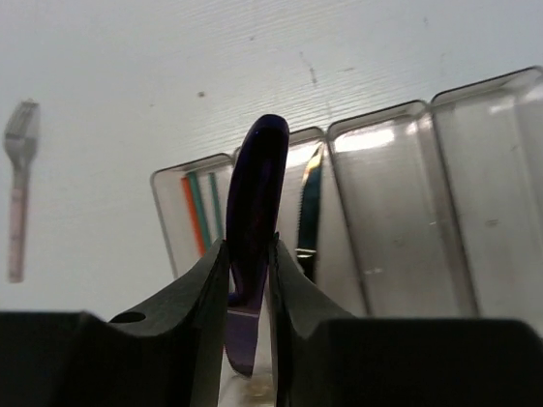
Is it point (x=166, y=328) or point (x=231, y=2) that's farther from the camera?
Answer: point (x=231, y=2)
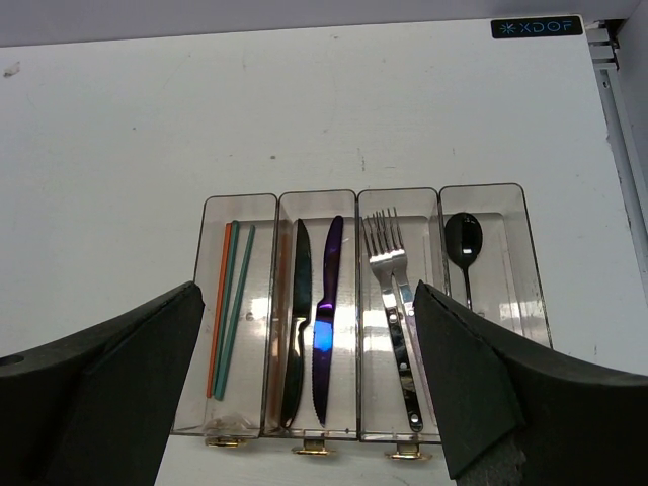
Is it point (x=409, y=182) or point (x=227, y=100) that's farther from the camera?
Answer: point (x=227, y=100)
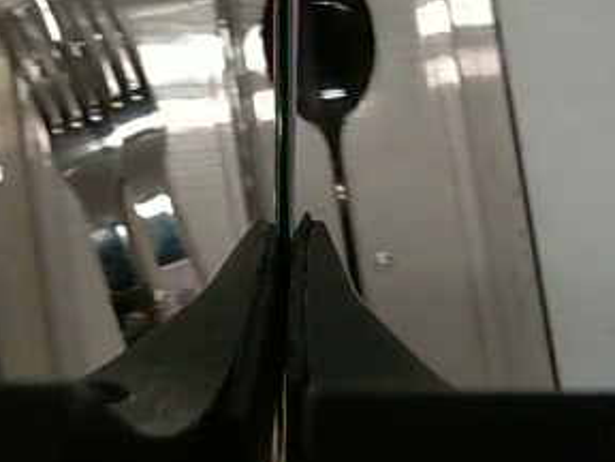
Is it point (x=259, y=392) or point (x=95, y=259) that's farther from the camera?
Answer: point (x=95, y=259)
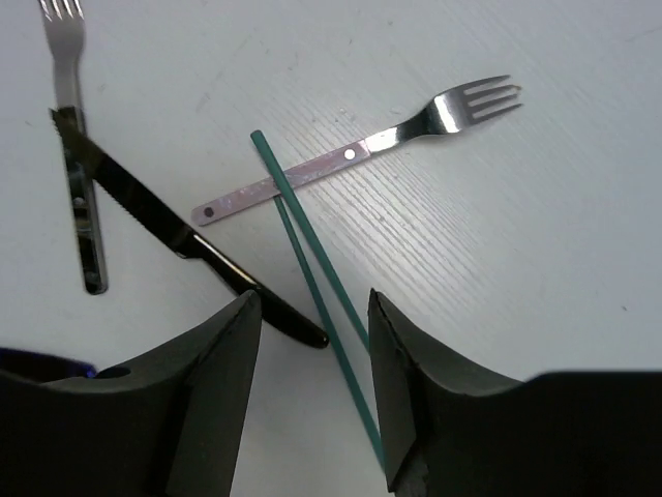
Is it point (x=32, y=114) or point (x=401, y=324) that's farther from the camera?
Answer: point (x=32, y=114)
